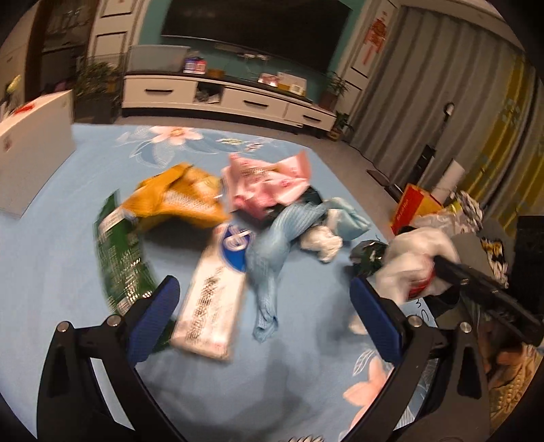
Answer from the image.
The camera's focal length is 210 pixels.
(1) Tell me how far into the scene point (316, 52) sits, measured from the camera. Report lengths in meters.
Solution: 1.58
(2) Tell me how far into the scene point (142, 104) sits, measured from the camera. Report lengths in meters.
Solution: 1.29
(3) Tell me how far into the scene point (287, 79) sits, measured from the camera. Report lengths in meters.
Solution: 1.79
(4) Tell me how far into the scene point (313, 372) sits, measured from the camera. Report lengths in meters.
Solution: 0.15
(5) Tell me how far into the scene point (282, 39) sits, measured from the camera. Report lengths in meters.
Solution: 1.42
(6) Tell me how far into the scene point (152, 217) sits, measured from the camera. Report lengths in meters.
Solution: 0.16
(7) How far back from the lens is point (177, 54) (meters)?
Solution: 1.16
